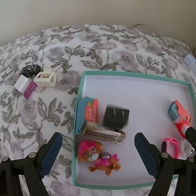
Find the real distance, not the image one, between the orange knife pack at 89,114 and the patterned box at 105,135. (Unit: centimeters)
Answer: 4.5 centimeters.
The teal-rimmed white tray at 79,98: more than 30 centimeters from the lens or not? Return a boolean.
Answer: False
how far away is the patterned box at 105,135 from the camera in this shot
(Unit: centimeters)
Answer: 16.5 centimeters.
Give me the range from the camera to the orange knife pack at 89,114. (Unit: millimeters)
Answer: 184 millimeters.
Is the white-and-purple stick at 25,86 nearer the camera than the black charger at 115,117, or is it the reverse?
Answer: The black charger.
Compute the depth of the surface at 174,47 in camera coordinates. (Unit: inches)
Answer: 11.9 inches.
